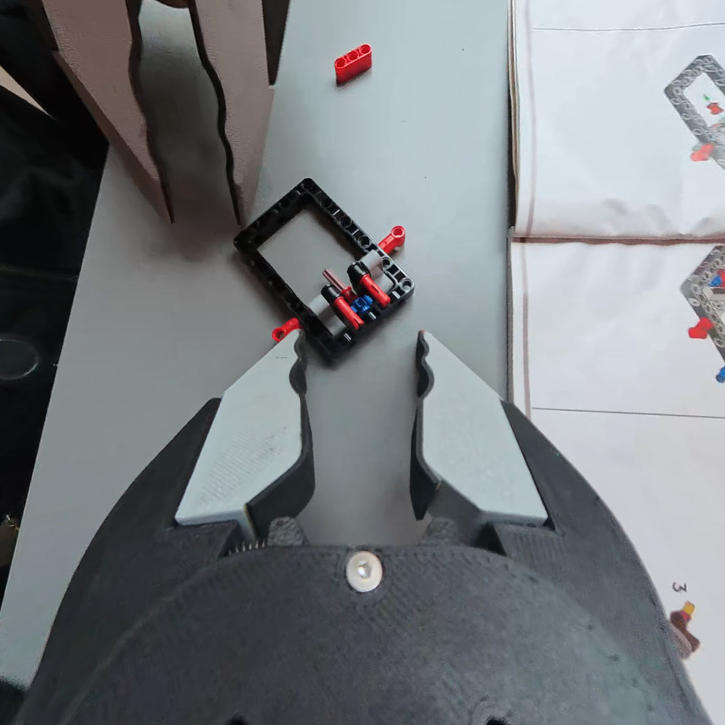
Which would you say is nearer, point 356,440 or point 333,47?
point 356,440

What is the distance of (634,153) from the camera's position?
152 millimetres

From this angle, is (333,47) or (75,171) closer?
(333,47)

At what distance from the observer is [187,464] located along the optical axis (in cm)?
7.2

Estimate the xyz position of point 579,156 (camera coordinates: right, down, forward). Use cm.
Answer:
(10.9, -10.3, 15.3)

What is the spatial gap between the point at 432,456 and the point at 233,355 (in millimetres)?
128

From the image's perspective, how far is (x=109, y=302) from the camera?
0.176 metres

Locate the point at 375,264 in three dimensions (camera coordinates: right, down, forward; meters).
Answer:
(0.006, -0.046, 0.142)

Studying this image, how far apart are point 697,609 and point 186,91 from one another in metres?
0.374

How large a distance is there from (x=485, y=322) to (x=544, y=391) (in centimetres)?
4.2

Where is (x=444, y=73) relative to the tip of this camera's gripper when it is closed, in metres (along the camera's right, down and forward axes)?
(0.048, -0.154, 0.024)

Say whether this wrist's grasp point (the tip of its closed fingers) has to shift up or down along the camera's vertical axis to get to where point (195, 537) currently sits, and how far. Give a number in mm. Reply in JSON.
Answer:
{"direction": "down", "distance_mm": 47}

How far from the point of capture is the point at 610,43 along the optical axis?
166 millimetres

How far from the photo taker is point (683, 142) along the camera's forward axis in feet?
0.493

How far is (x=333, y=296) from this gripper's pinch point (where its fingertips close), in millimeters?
23

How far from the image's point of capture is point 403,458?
148 millimetres

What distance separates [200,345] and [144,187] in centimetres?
7.8

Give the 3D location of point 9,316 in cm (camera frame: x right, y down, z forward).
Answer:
(-21.5, -2.8, 18.5)

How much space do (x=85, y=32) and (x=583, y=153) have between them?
0.213m

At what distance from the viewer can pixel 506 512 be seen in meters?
0.063

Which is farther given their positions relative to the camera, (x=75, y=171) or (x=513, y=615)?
(x=75, y=171)

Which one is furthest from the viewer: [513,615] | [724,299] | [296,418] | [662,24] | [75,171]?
[75,171]

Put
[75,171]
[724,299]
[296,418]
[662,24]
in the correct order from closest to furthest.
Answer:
[296,418], [724,299], [662,24], [75,171]

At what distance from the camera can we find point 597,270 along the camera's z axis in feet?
0.486

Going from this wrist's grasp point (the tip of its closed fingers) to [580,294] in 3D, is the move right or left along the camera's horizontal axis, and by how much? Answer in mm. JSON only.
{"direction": "right", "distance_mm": 106}

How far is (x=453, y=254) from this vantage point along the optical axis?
161 mm

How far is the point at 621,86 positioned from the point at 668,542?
224 millimetres
